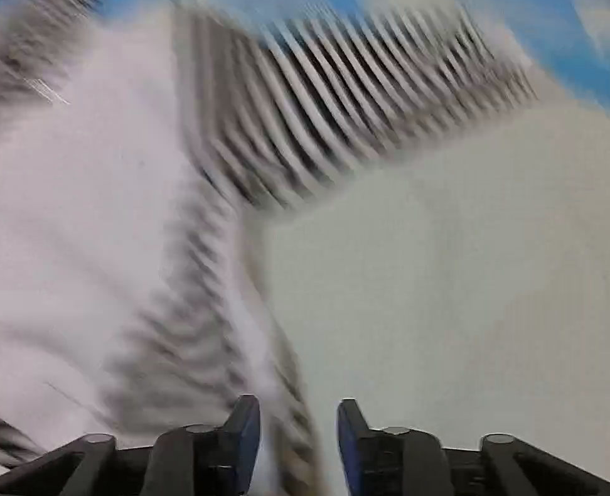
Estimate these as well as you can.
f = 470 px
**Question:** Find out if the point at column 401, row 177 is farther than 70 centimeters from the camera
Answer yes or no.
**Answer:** no

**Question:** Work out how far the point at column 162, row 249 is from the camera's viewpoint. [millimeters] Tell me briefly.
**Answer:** From the lens, the point at column 162, row 249 is about 291 millimeters away.

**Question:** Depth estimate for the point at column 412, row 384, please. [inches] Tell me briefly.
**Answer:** In this image, the depth of the point at column 412, row 384 is roughly 9.1 inches.

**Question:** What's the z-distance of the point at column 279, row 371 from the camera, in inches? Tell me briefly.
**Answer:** The camera sees the point at column 279, row 371 at a depth of 9.4 inches.

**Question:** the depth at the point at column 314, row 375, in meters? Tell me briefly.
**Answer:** The point at column 314, row 375 appears at a camera distance of 0.237 meters.

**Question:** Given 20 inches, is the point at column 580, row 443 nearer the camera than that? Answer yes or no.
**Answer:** yes

